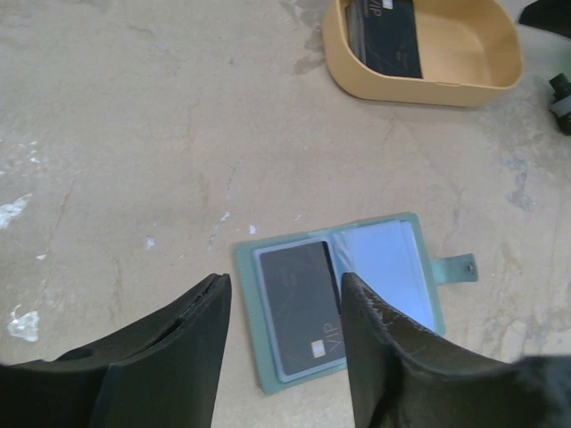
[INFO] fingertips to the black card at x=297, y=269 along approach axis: 8 cm.
